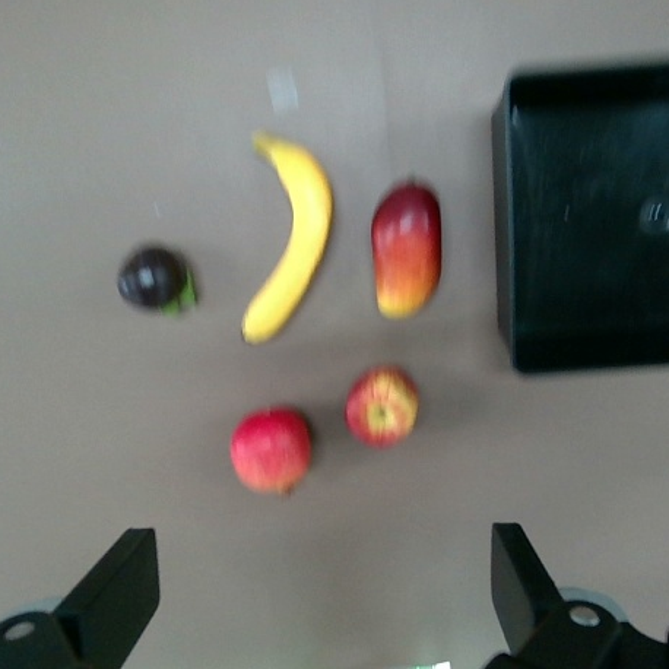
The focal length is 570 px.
Query: Would the red fruit @ (406, 222) survive a crop that discards everything to the right of the gripper?
Options: yes | no
Result: no
Query: If a printer prints this photo starting from its bottom edge, which of the banana or the apple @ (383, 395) gets printed first?
Options: the apple | the banana
Result: the apple
Query: Exchanging the banana with the red fruit @ (406, 222), does the banana travel toward the image's left or right side?
Options: right | left
Result: right
